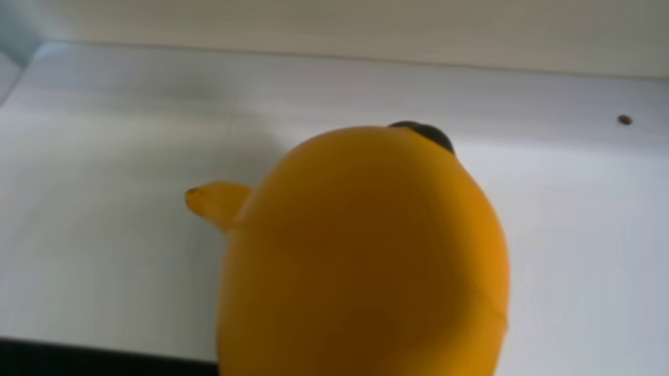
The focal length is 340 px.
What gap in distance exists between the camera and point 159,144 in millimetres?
205

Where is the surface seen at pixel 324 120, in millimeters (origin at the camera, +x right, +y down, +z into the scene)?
(-2, -42, 209)

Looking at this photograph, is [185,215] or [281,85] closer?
[185,215]

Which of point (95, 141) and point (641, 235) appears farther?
point (95, 141)

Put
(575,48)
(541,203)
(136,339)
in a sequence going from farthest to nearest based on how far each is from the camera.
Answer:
(575,48) → (541,203) → (136,339)

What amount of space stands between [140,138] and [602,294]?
10.43 inches

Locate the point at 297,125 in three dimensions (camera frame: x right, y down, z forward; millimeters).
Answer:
(-18, -39, 208)

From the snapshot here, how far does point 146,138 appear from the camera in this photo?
0.681ft

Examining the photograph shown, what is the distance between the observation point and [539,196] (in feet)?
0.60

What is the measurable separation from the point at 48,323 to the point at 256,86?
0.17m

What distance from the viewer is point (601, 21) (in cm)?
18.7

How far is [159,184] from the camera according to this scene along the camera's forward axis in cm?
19.4

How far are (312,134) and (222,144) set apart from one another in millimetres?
55

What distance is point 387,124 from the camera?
0.679 ft

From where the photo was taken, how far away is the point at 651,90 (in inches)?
8.39

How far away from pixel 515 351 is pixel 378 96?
15.6 cm

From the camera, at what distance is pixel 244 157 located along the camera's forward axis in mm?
200

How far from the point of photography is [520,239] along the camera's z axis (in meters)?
0.17

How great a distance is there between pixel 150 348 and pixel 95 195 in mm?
93

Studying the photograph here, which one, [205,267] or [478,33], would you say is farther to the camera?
[478,33]

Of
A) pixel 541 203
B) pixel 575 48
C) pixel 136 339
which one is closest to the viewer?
pixel 136 339

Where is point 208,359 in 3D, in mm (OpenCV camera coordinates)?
(-54, 79, 155)
